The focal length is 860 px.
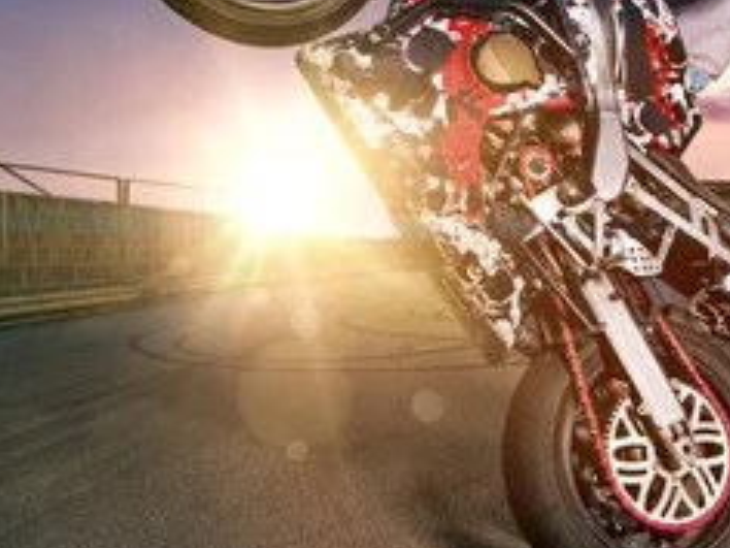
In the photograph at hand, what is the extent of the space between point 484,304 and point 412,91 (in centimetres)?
64

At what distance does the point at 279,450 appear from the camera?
4465 millimetres

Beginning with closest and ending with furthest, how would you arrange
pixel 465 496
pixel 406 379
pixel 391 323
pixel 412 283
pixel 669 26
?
pixel 669 26, pixel 465 496, pixel 406 379, pixel 391 323, pixel 412 283

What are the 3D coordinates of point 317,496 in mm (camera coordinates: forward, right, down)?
(3591, -169, 903)

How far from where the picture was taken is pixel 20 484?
416 cm

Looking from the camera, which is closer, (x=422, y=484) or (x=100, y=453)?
(x=422, y=484)

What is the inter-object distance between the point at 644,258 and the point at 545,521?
0.83 metres

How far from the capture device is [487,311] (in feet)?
7.71

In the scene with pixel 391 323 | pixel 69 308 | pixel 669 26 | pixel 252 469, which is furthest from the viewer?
pixel 69 308

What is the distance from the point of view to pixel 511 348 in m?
2.39

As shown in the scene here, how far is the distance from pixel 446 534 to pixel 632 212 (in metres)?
1.30

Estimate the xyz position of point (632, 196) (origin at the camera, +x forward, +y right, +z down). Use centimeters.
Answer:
(250, 81, -24)

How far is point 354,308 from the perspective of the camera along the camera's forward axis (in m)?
13.7

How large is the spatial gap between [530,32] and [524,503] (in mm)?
1344

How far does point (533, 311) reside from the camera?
7.78ft

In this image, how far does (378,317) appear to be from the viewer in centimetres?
1180

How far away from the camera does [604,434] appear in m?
2.21

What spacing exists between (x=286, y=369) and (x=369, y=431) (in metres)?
2.59

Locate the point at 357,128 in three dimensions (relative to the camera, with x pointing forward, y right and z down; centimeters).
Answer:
(253, 0, -41)

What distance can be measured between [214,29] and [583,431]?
5.94ft

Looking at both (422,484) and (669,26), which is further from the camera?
(422,484)

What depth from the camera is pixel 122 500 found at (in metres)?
3.78

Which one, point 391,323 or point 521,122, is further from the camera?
point 391,323
